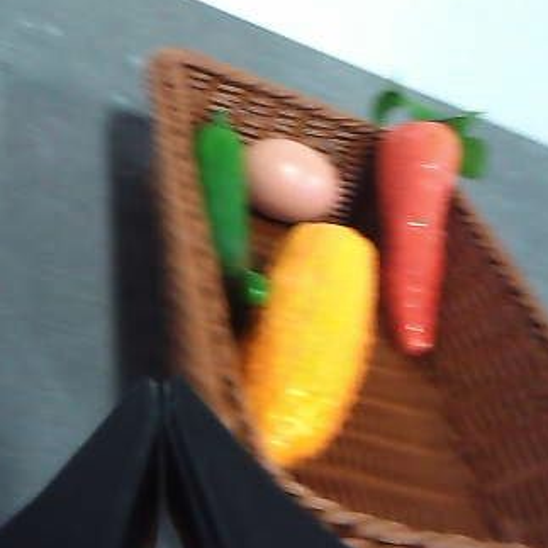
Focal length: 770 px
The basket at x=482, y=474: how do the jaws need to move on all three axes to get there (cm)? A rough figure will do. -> 13 to the right, 15 down, 16 forward
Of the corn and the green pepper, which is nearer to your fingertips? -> corn
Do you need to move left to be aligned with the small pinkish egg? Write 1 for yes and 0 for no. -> 0
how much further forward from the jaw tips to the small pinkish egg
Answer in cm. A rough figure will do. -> 28
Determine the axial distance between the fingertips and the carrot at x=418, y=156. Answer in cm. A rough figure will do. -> 30
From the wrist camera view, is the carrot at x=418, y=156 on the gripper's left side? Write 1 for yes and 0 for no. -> 0
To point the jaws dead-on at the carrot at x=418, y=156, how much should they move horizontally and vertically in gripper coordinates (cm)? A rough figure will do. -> 14 to the right, 5 down
